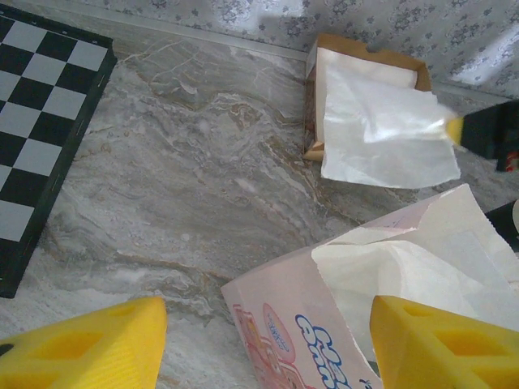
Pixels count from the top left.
In the end effector's frame, what displacement reaches the white paper bag at (302, 327)?
[A] right by 2.1 cm / up by 8.5 cm / forward by 7.2 cm
[B] left by 2.1 cm / down by 8.5 cm / forward by 7.2 cm
[C] left by 2.1 cm / up by 8.5 cm / forward by 7.2 cm
[D] right by 2.1 cm / down by 8.5 cm / forward by 7.2 cm
D
Which is closer to the manipulator's fingertips, the checkerboard at (40, 121) or the white napkin at (380, 129)?
[A] the white napkin
[B] the checkerboard
A
